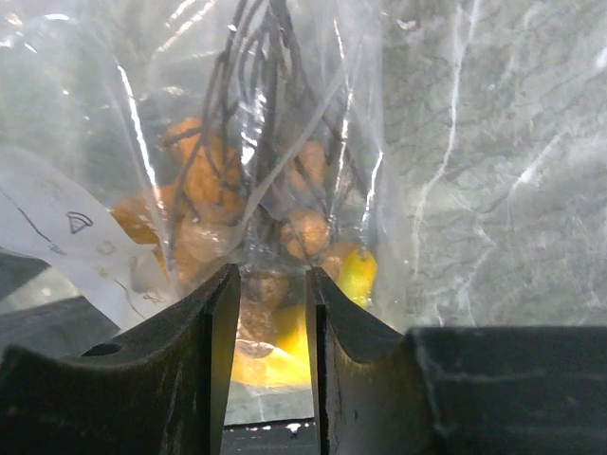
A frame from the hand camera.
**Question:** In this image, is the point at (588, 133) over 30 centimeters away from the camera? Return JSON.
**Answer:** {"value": false}

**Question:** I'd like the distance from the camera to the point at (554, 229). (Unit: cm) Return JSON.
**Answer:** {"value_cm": 16.6}

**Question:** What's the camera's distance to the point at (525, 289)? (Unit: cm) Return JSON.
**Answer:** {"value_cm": 18.0}

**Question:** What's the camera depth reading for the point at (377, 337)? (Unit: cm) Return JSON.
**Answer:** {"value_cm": 8.2}

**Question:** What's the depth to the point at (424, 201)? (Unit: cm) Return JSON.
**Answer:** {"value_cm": 17.6}

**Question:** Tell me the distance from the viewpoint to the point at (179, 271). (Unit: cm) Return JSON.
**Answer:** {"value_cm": 17.2}

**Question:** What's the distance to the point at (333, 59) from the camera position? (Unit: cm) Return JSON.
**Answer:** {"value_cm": 16.0}

